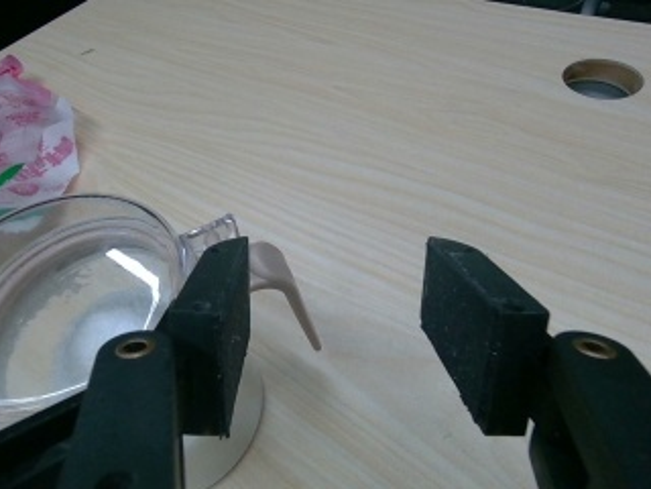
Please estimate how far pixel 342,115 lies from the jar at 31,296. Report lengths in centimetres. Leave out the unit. 23.9
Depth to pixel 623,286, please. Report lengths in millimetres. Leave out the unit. 221
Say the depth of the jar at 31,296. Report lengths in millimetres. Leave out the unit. 145
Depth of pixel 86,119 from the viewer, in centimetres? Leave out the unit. 35.7
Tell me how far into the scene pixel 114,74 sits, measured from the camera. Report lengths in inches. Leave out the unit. 15.6
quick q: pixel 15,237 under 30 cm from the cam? Yes.
